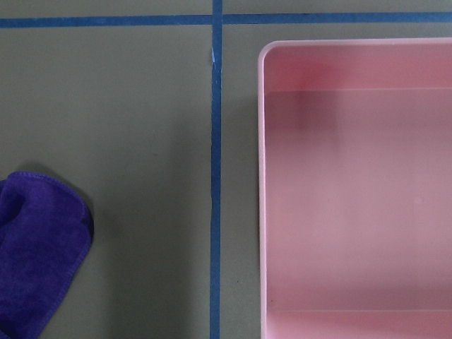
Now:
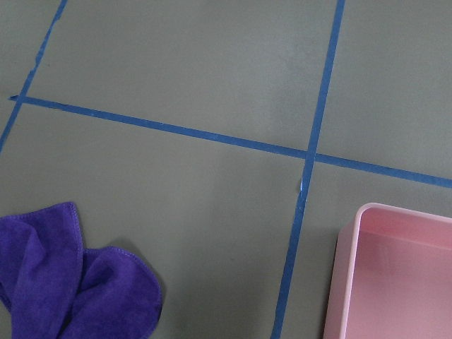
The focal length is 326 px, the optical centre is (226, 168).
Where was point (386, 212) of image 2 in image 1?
[293, 51]
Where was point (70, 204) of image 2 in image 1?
out of view
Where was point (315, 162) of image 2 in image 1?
[223, 26]
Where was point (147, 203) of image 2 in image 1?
[45, 116]
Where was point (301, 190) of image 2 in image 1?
[214, 61]
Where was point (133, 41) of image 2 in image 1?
out of view
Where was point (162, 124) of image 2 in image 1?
[35, 19]
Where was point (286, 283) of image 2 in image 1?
[216, 164]
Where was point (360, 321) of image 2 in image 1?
[296, 182]
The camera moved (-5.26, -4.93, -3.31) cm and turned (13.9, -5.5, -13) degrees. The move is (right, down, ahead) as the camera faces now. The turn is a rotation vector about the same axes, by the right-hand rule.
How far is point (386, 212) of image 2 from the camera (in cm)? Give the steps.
In image 1: (293, 51)
Lens distortion: small
Without the rotation = (293, 51) rotated by (-13.9, 5.5, 13) degrees = (338, 153)
Parallax in y = 153 - 212 = -59 px
Pixels from centre = 153 - 168 = -15 px
Depth = (focal length * move down - pixels from centre * move ahead) / parallax = (326 * (-4.93) - (-15) * (-3.31)) / (-59) = (-1607.18 - 49.65) / (-59) = -1656.83 / (-59) = 28.1 cm
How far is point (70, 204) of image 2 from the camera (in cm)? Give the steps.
In image 1: out of view, so can't triangulate
Depth ≈ 40.9 cm
